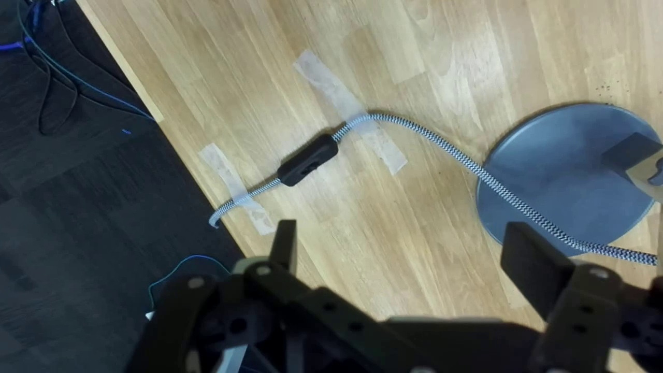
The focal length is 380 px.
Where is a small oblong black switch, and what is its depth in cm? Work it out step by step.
Position in the image: (318, 152)
Edges: (280, 179), (334, 140)
Size in pixels = sqrt((334 - 280)^2 + (179 - 140)^2) = 67 px
Actual size ≈ 5.9 cm
Distance = focal length * actual size / size in pixels = 380 * 5.9 / 67 = 33.5 cm
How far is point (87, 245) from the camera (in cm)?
136.1
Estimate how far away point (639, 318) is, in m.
0.112
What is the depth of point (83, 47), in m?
1.020
